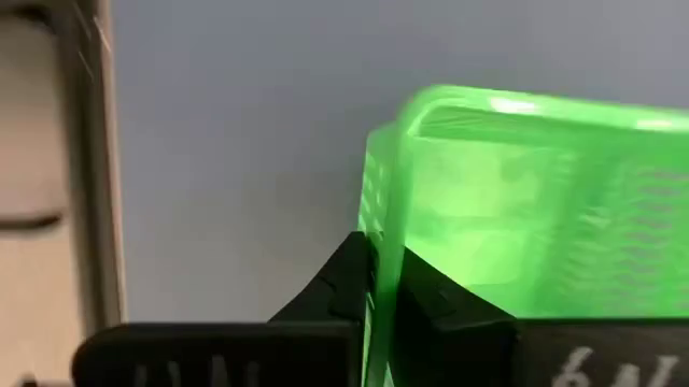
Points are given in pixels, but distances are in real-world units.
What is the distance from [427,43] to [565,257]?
0.360 ft

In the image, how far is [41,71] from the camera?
145 millimetres

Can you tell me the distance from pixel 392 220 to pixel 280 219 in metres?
0.085

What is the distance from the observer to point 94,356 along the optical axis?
4.1 centimetres

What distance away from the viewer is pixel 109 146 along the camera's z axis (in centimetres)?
15.2

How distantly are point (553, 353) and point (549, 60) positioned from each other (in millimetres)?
143

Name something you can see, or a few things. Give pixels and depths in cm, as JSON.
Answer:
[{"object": "green basket", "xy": [383, 232], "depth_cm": 8.5}]

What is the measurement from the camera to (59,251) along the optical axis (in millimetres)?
161

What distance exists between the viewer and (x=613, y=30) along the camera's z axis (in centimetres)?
14.6

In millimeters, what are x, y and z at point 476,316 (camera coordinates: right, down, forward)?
(23, 21, 63)

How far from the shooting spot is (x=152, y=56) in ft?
0.478

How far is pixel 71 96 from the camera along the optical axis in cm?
14.7

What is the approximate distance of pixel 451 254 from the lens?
154mm

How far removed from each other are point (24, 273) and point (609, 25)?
271 millimetres

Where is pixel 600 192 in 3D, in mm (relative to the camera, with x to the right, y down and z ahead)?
(110, -2, 153)
